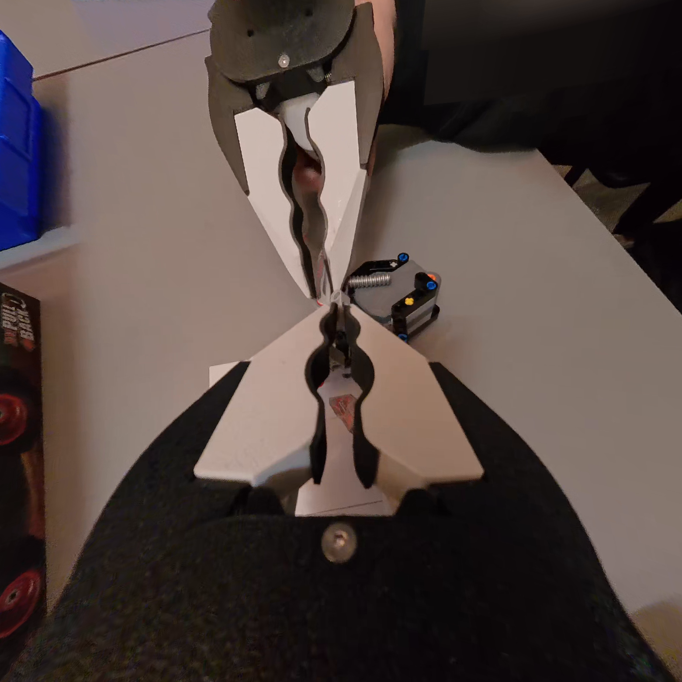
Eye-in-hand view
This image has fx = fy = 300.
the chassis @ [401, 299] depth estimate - 16.8 centimetres
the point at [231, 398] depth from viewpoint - 8.3 centimetres
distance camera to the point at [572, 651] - 4.0 centimetres
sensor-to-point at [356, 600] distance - 4.4 centimetres
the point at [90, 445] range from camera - 19.4 centimetres
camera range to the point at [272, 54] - 14.4 centimetres
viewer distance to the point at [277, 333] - 21.2 centimetres
